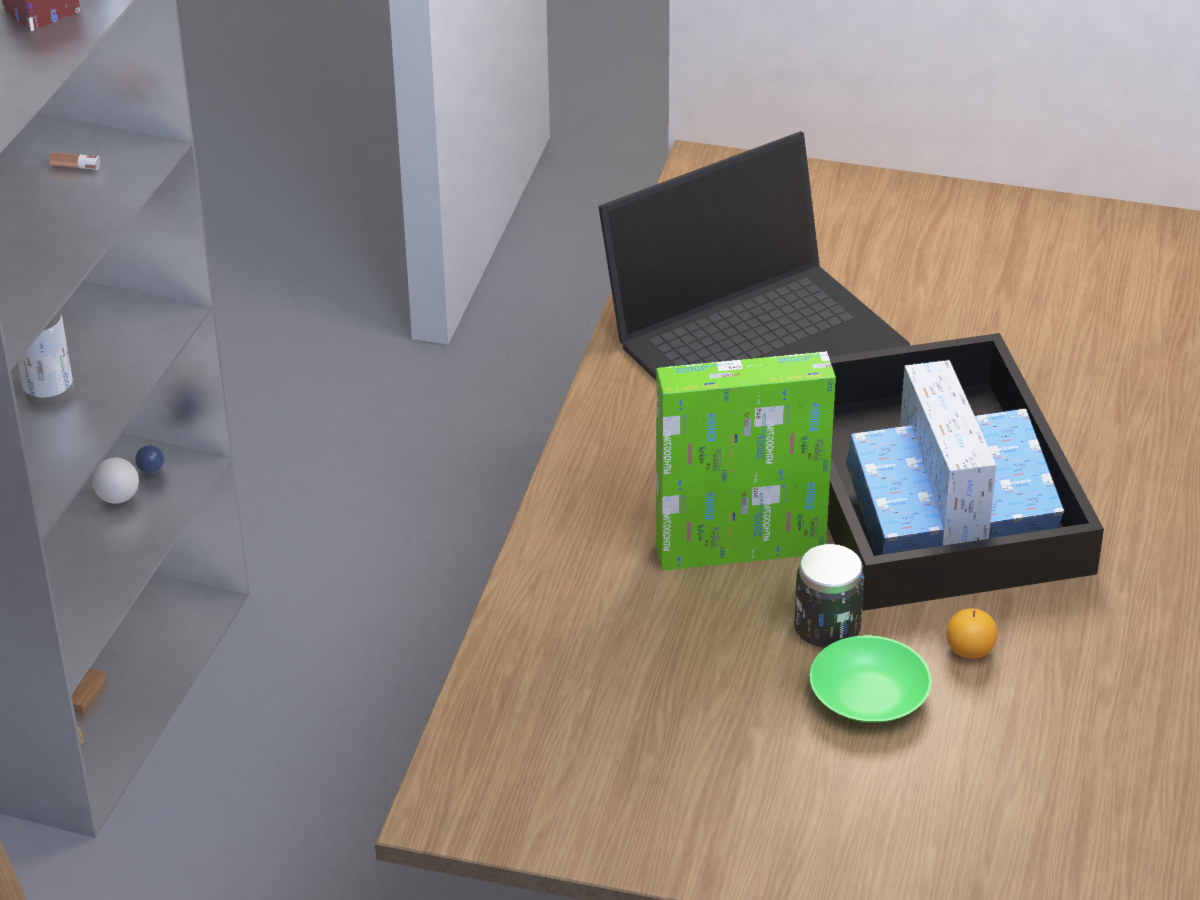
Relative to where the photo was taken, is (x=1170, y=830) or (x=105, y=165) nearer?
(x=1170, y=830)

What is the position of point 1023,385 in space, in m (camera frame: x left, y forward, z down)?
(-0.547, 3.573, -0.083)

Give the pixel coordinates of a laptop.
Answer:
[730,267]

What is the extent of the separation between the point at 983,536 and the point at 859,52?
0.899m

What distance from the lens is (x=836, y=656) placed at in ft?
10.748

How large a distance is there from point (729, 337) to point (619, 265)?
0.185m

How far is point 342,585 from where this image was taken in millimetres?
4325

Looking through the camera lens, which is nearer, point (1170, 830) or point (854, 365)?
point (1170, 830)

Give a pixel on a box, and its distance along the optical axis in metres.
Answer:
(950,450), 3.342 metres

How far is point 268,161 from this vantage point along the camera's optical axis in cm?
523.2

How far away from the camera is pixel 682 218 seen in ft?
12.254

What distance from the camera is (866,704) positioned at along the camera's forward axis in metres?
3.233

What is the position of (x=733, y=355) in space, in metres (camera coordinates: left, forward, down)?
(-0.180, 3.727, -0.127)

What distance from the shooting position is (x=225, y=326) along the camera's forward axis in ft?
15.877

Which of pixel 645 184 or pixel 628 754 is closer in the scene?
pixel 628 754

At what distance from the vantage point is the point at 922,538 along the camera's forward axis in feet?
11.107

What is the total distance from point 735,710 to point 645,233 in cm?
77.0

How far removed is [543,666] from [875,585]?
413mm

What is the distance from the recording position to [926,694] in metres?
3.211
